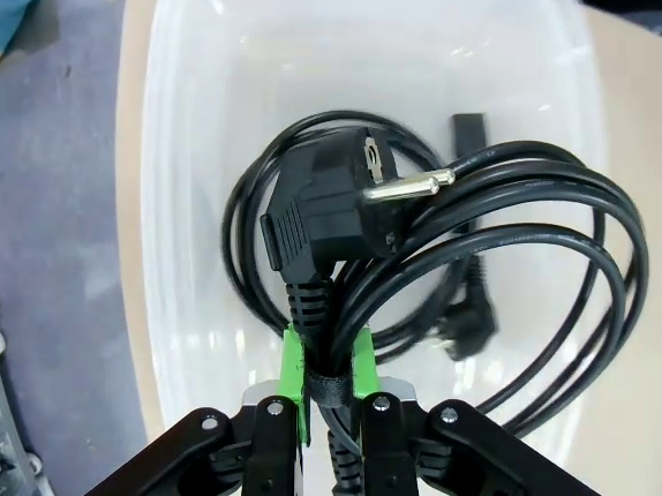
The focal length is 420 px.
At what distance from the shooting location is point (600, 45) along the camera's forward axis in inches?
11.56

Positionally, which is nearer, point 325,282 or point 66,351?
point 325,282

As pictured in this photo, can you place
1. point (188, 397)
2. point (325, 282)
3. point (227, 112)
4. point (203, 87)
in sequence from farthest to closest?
point (188, 397) > point (227, 112) > point (203, 87) > point (325, 282)

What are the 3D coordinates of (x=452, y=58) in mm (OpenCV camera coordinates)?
(84, -131, 262)

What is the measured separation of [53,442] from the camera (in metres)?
1.134

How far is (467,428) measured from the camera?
3.68 inches

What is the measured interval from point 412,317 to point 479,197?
0.513ft

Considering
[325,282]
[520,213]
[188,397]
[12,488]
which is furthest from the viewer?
[12,488]

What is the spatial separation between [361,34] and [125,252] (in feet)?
0.711

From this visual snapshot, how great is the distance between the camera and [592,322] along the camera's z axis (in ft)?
1.019

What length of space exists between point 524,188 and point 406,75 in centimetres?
17.4

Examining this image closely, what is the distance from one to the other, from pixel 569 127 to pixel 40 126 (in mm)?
1326

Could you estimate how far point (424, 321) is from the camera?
0.258m

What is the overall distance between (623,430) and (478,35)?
0.426m

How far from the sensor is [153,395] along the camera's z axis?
0.281m

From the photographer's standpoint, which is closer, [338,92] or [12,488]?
[338,92]

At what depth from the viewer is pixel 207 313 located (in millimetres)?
260

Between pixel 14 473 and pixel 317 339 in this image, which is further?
pixel 14 473

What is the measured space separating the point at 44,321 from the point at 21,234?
10.98 inches

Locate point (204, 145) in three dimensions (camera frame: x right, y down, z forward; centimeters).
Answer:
(-7.6, -6.2, 24.0)

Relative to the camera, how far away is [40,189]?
1.034 metres

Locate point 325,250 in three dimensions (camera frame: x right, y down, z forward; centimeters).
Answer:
(-0.1, 0.1, 11.9)

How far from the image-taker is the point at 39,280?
1066 mm
